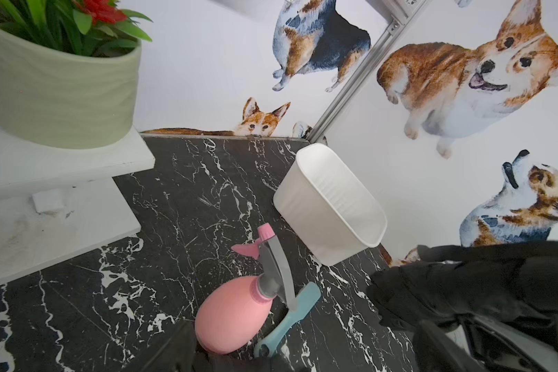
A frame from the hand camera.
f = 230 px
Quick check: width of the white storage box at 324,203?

Just about 8.1 in.

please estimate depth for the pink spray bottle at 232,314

I'd say 10.7 in.

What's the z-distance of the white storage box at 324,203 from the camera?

Roughly 17.4 in from the viewpoint.

